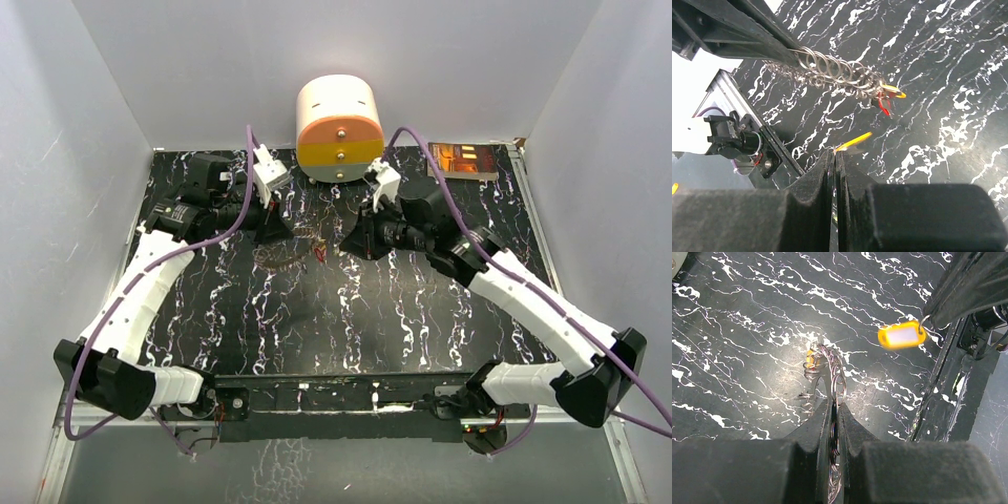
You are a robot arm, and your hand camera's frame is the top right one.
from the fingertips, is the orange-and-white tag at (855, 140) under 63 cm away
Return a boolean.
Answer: True
